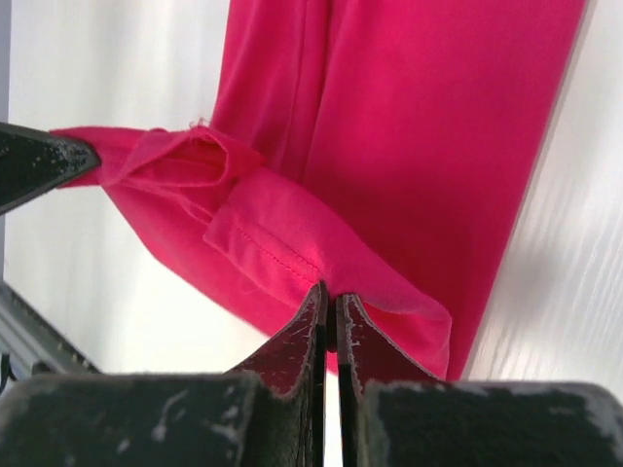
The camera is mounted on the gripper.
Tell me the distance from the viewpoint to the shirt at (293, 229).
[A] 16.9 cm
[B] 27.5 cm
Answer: A
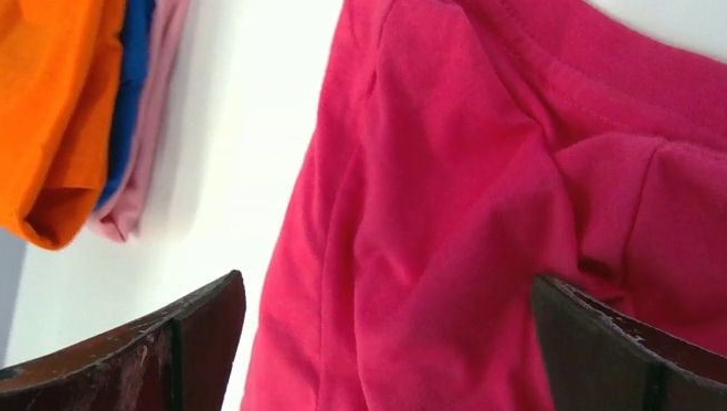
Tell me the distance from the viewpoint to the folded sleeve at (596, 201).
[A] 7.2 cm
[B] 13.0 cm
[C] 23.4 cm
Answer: B
